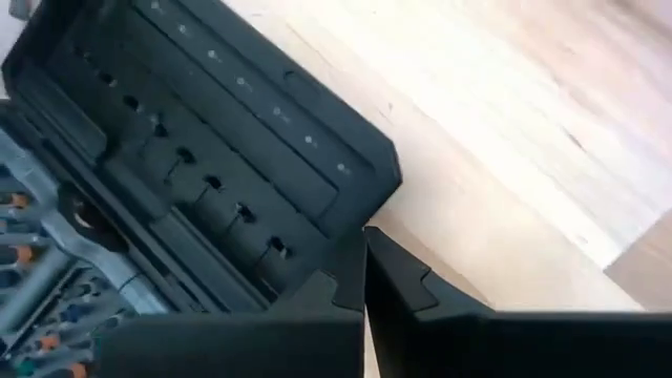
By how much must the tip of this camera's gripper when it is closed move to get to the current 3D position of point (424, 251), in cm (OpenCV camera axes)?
(2.4, 0.5, 2.2)

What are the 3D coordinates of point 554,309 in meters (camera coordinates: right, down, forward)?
(0.079, 0.042, 0.120)

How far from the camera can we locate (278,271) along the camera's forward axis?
12.4 centimetres

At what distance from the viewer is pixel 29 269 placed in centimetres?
14.0

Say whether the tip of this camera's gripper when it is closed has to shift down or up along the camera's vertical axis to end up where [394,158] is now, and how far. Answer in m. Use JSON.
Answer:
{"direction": "up", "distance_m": 0.030}

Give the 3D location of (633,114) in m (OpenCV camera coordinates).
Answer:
(0.106, -0.027, 0.120)

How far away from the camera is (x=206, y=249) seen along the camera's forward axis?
12.7 centimetres

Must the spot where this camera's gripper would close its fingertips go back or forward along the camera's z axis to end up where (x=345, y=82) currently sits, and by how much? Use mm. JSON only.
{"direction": "forward", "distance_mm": 32}

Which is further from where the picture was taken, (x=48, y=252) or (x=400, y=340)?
(x=48, y=252)

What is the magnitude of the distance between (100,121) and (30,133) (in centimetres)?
3.1

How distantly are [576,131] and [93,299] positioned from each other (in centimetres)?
19.9

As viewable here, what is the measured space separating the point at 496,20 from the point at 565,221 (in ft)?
0.26

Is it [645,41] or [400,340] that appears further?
[645,41]

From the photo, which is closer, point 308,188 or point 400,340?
point 400,340

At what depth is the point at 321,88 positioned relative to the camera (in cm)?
12.6

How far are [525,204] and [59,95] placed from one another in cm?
19.8

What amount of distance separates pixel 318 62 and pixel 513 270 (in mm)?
113

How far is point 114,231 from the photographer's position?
0.14 m

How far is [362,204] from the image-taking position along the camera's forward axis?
120mm

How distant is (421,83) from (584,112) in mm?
60

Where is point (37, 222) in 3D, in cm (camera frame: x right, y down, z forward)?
(-12.3, 1.3, 13.9)

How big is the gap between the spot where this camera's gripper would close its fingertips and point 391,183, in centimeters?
2.5

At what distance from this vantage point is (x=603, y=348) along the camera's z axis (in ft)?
0.12

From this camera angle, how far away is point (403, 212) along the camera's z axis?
0.13 m

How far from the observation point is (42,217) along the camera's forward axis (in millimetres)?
137
